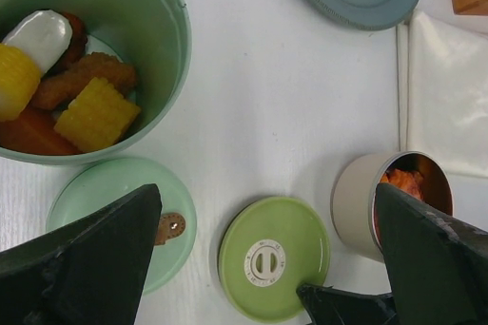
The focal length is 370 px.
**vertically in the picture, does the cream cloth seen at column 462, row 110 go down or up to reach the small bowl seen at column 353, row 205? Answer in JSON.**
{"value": "down"}

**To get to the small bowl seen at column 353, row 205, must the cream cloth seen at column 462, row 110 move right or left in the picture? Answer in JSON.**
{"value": "left"}

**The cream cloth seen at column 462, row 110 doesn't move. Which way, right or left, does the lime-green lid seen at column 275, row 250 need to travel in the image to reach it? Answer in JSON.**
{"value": "right"}

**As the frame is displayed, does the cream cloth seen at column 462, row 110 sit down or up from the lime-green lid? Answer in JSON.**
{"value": "up"}

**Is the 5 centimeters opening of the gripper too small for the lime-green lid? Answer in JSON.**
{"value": true}

